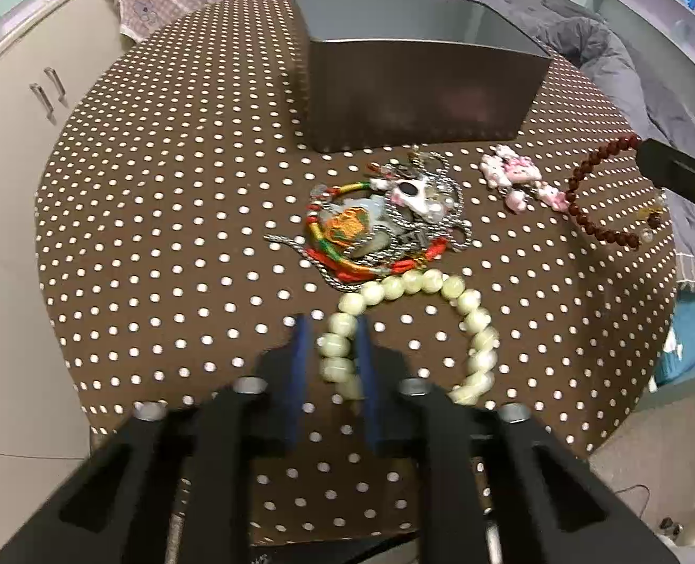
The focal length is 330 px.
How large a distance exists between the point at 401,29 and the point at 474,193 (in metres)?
0.13

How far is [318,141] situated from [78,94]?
32.78 inches

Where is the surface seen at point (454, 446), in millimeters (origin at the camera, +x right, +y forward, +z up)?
(22, 60, -35)

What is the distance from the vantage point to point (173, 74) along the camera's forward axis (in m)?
0.20

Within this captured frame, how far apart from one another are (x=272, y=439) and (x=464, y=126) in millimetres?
182

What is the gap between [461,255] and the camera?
0.15 metres

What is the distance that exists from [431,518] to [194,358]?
0.349 ft

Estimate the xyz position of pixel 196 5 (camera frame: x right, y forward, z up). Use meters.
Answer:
(-0.443, 0.628, 0.804)

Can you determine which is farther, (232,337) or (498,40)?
(498,40)

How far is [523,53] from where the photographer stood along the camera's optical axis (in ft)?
0.40

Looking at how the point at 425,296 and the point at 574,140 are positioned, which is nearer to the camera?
the point at 425,296

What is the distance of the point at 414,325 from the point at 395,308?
10 millimetres

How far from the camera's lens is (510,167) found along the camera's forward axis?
163 mm

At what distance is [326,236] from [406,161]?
0.07 m

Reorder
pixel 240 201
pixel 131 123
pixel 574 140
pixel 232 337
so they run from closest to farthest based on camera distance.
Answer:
pixel 232 337 → pixel 240 201 → pixel 131 123 → pixel 574 140

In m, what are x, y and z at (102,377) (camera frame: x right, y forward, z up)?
(-0.105, 0.110, -0.046)

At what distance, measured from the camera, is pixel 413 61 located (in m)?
0.12

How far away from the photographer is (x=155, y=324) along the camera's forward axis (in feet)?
0.41

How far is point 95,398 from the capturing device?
105 millimetres

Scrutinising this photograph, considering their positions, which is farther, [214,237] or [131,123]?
[131,123]

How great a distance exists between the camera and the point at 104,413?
0.340 feet

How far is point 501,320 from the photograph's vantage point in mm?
134

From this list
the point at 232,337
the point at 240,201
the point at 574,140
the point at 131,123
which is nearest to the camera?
the point at 232,337
